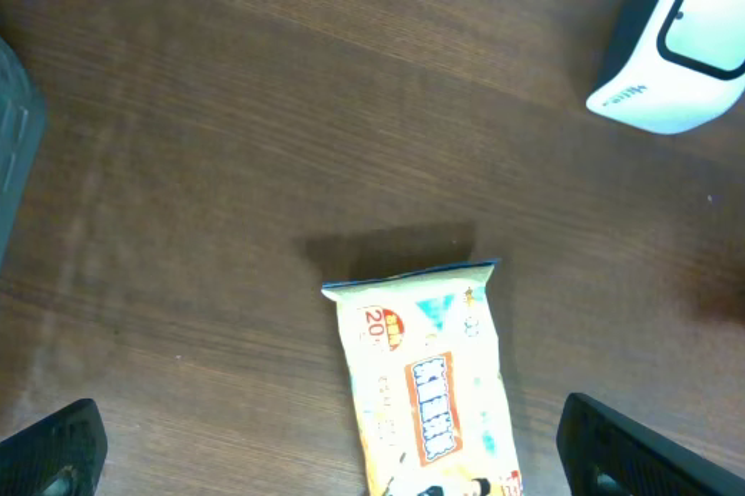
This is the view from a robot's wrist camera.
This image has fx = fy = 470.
**Question:** If the arm was aimed at the white scanner but stopped at the packet near x=414, y=321, on which side of its target did it miss, left or right?
[A] right
[B] left
**Answer:** [B]

**Question:** If a push sent the white scanner sliding away from the packet near x=414, y=321, which direction would it head from the camera's viewpoint, right or left?
[A] right
[B] left
**Answer:** [A]

**Question:** If each object's y is its pixel distance from the top edge of the image, which is farther from zero, the white scanner or the packet near x=414, y=321?
[A] the packet
[B] the white scanner
**Answer:** [A]

